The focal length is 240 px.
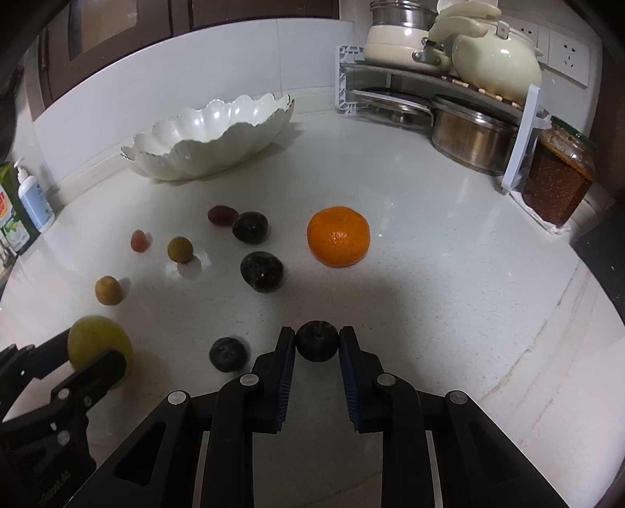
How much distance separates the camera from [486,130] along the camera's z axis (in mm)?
246

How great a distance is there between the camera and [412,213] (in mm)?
221

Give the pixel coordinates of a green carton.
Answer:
(8, 218)

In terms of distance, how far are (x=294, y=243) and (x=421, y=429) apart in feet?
0.54

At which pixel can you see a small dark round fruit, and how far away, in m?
[316,341], 0.112 m

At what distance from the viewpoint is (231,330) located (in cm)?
14.4

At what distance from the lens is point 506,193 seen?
0.26 m

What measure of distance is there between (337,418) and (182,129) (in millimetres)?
504

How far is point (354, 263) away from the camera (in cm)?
17.1

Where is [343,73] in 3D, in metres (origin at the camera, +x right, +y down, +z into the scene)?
(0.063, -0.384, 0.407)

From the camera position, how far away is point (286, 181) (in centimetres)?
26.6

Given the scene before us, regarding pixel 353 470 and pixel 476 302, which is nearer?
pixel 353 470

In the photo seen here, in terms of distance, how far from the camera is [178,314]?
0.498 feet

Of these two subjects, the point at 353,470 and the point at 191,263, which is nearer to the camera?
the point at 353,470

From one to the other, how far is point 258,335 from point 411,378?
0.313 ft

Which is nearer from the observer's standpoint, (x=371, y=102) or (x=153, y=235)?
(x=153, y=235)

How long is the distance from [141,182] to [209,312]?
0.31 metres

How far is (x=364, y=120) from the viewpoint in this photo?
44.9 centimetres

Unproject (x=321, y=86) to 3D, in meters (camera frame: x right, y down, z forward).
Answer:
(0.019, -0.395, 0.475)
